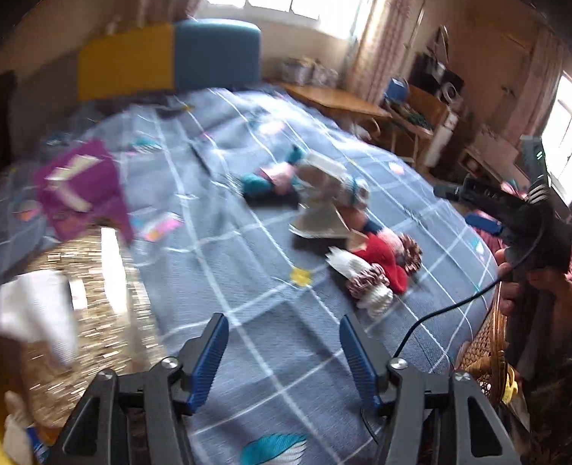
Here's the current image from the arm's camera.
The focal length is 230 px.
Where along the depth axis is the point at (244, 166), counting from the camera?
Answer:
That's 17 inches.
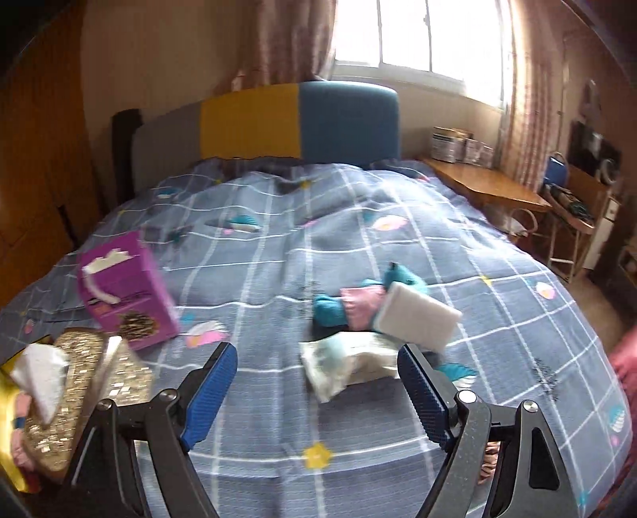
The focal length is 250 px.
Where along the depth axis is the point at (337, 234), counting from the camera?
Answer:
That's 17 inches.
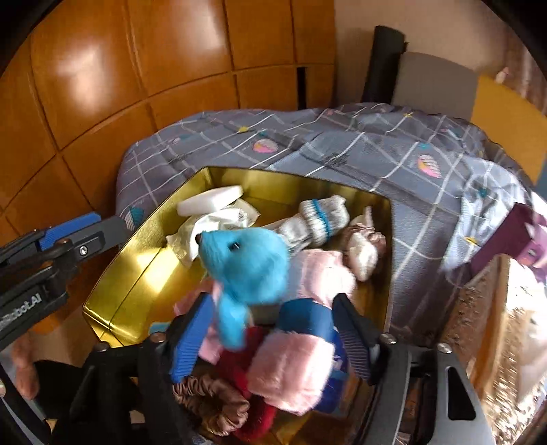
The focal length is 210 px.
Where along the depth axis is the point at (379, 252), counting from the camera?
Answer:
That's 7 inches.
